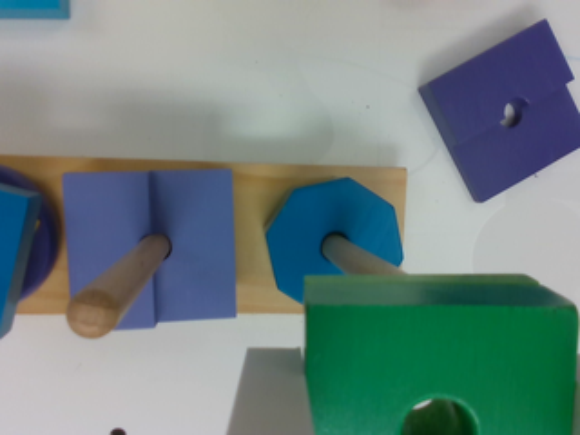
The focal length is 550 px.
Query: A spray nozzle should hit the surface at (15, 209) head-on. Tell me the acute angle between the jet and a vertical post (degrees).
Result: 6 deg
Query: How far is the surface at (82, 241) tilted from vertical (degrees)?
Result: 87 deg
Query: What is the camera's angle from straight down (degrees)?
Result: 7 deg
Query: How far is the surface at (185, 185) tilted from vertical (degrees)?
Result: 86 deg
